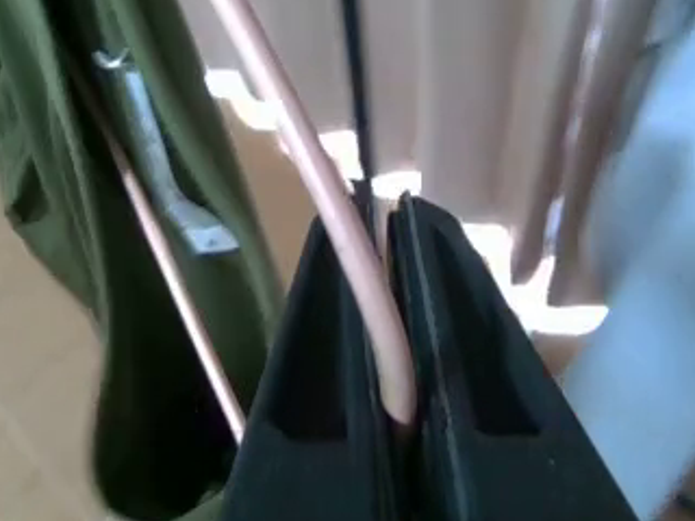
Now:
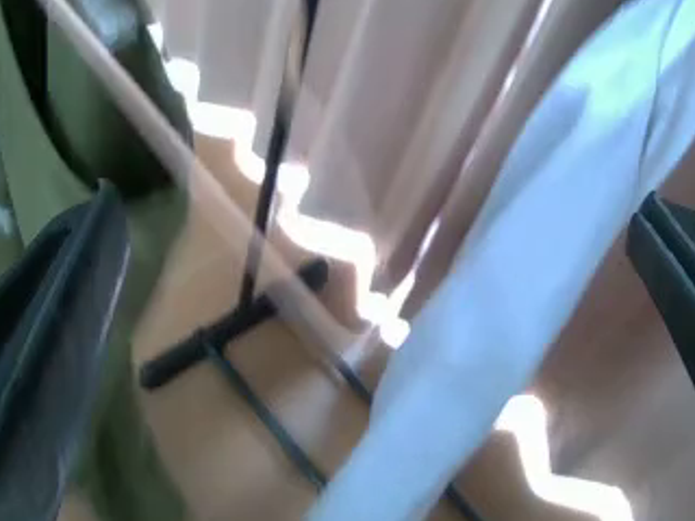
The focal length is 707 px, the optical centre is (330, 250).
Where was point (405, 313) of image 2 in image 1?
[553, 299]
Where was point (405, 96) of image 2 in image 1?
[486, 86]
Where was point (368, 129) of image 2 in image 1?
[459, 127]
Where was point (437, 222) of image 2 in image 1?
[558, 202]
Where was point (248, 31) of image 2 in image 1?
[313, 65]
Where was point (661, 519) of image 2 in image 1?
out of view
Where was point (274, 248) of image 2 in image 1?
hidden
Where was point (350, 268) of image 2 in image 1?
[483, 265]
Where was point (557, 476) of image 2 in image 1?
out of view
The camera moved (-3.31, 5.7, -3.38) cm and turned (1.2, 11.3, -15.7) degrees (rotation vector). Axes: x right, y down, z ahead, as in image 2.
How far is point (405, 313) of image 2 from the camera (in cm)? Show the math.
Same point in image 1: (553, 299)
Lens distortion: small
With the camera's turn undone = (553, 299) rotated by (-1.2, -11.3, 15.7) degrees = (386, 349)
Parallax in y = 349 - 313 = 36 px
Pixels from centre = 349 - 250 = 99 px
Depth = (focal length * move down - pixels from centre * move ahead) / parallax = (707 * 5.7 - 99 * (-3.38)) / 36 = (4029.9 - (-334.62)) / 36 = 4364.52 / 36 = 121.2 cm
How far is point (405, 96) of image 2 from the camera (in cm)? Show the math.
Same point in image 1: (486, 86)
Lens distortion: small
With the camera's turn undone = (486, 86) rotated by (-1.2, -11.3, 15.7) degrees = (380, 134)
Parallax in y = 134 - 96 = 38 px
Pixels from centre = 134 - 250 = -116 px
Depth = (focal length * move down - pixels from centre * move ahead) / parallax = (707 * 5.7 - (-116) * (-3.38)) / 38 = (4029.9 - 392.08) / 38 = 3637.82 / 38 = 95.7 cm
